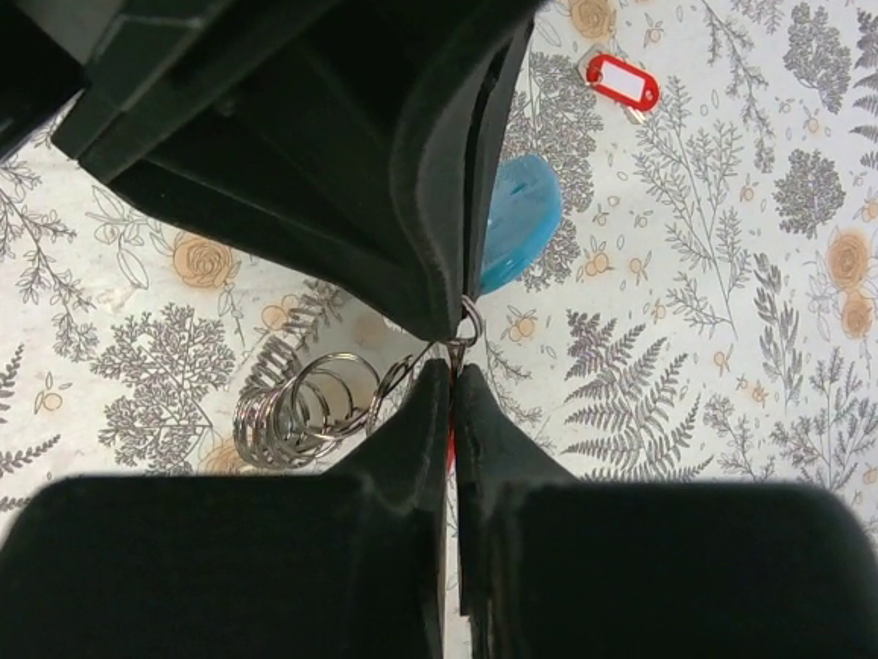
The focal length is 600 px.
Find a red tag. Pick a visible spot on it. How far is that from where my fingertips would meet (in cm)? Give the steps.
Where the fingertips would meet: pixel (453, 375), depth ≈ 14.9 cm
Red tag: pixel (619, 81), depth ≈ 33.9 cm
Ahead = object depth - fingertip depth = 33.9 - 14.9 = 19.0 cm
Right of the fingertips ≈ 9.4 cm
Down from the fingertips ≈ -14.5 cm
Straight-line distance = sqrt(ahead^2 + right^2 + down^2) = sqrt(19.0^2 + 9.4^2 + (-14.5)^2) = 25.7 cm
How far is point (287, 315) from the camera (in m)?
0.29
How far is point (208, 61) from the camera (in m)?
0.06
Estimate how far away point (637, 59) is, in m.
0.35
